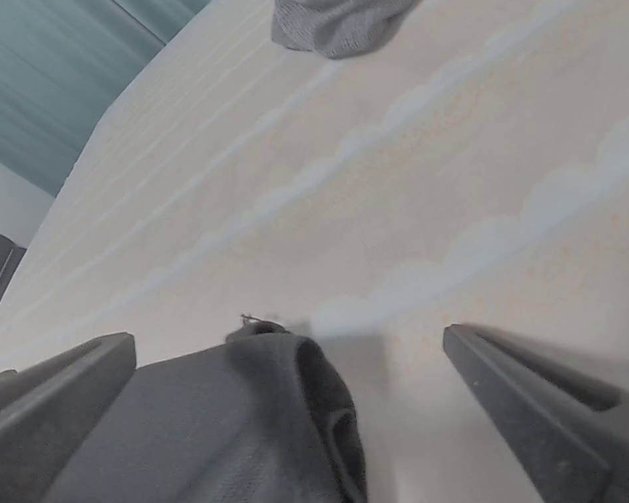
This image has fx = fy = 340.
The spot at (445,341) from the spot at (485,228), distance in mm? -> Roughly 38 mm
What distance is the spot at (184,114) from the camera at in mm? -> Roughly 376 mm
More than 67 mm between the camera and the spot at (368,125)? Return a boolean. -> True
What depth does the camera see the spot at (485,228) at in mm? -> Roughly 107 mm
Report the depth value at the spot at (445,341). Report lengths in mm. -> Roughly 101 mm
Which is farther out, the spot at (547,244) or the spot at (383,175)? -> The spot at (383,175)
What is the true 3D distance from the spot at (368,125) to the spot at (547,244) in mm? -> Roughly 100 mm
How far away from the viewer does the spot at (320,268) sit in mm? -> Roughly 145 mm
